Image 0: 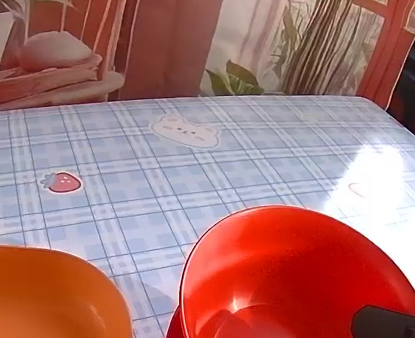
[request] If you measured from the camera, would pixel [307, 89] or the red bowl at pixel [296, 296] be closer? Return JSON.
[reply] {"estimate": "red bowl at pixel [296, 296]"}
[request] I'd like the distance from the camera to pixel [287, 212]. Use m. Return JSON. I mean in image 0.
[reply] {"estimate_m": 0.199}
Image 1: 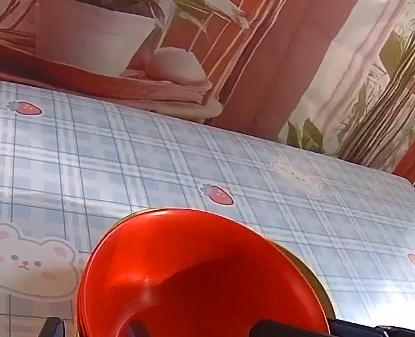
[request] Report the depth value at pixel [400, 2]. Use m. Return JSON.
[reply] {"estimate_m": 0.603}
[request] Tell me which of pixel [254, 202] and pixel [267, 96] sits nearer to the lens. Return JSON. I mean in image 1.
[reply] {"estimate": "pixel [254, 202]"}
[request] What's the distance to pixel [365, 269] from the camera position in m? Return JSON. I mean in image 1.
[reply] {"estimate_m": 0.414}
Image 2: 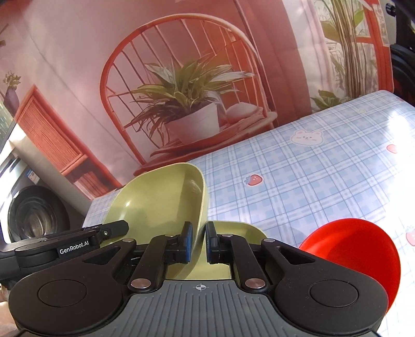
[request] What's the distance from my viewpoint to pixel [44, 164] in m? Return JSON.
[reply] {"estimate_m": 1.019}
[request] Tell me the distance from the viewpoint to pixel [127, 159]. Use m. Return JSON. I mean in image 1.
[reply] {"estimate_m": 0.370}
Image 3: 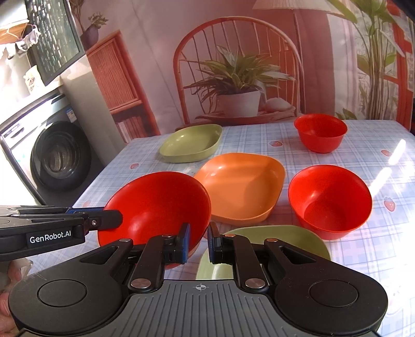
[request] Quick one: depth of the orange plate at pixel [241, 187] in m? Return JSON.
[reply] {"estimate_m": 0.327}
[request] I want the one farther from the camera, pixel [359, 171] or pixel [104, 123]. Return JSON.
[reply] {"estimate": "pixel [104, 123]"}
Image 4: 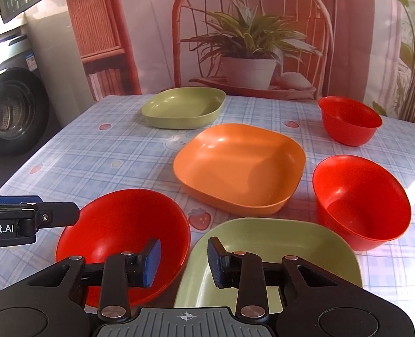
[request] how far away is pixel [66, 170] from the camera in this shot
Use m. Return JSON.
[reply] {"estimate_m": 0.340}
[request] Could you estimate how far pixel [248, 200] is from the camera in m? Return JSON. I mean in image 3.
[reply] {"estimate_m": 0.299}
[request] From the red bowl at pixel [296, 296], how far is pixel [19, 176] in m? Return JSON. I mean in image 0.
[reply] {"estimate_m": 0.234}
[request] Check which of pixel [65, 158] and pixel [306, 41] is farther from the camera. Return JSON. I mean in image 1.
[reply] {"estimate": "pixel [306, 41]"}
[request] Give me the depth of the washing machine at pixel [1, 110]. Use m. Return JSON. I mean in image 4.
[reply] {"estimate_m": 0.899}
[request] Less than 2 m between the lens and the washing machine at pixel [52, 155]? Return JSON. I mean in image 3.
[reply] {"estimate": true}
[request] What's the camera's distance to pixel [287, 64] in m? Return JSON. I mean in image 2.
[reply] {"estimate_m": 0.387}
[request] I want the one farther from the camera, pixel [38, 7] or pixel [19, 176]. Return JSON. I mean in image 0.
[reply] {"estimate": "pixel [38, 7]"}
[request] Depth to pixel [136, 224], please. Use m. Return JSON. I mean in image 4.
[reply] {"estimate_m": 0.216}
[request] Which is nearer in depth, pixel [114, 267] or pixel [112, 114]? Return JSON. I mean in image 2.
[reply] {"estimate": "pixel [114, 267]"}
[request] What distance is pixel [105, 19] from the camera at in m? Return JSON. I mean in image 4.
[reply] {"estimate_m": 0.540}
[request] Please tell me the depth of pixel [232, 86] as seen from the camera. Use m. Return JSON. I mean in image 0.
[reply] {"estimate_m": 0.661}
